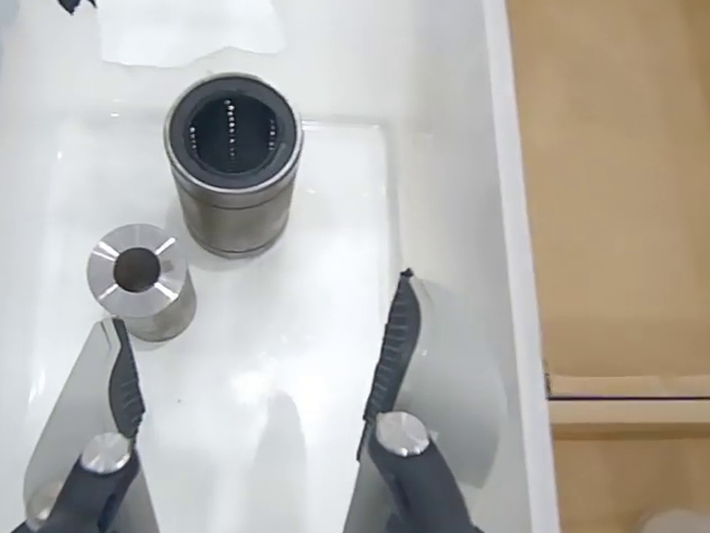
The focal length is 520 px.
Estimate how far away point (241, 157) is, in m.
0.21
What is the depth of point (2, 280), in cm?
24.5
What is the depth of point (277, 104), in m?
0.19
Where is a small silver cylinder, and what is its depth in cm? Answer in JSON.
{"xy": [140, 279], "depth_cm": 20.1}
